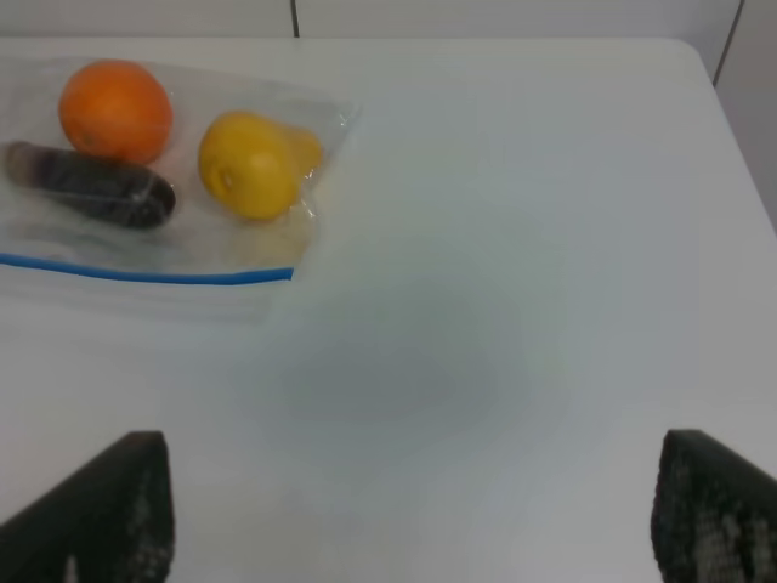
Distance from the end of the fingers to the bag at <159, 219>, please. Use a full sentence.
The bag at <159, 219> is located 44.2 cm from the end effector's fingertips.
